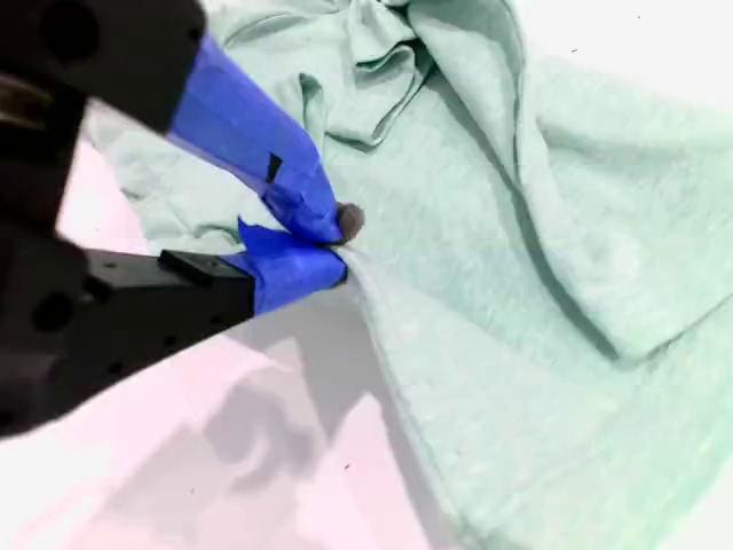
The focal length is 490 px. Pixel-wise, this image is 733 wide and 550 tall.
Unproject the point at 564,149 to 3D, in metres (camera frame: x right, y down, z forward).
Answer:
(0.054, -0.040, 0.156)

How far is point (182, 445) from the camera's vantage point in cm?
16.4

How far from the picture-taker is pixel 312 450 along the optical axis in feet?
0.509

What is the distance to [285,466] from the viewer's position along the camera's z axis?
15.5cm

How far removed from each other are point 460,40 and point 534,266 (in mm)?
92

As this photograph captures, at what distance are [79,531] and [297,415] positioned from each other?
79 millimetres

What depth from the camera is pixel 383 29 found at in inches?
7.15

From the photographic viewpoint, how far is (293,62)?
197 mm

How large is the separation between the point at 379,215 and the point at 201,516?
0.116 meters

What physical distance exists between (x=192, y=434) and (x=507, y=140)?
0.146 m

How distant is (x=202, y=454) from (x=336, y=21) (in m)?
0.184

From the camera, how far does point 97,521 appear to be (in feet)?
0.528

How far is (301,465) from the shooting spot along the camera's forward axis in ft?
0.505

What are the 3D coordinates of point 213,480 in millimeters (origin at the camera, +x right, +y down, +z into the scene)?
(-56, 74, 157)

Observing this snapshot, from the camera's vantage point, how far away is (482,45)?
0.170 m

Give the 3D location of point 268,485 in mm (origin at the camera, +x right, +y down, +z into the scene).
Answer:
(-38, 74, 154)

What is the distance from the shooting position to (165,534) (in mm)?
155
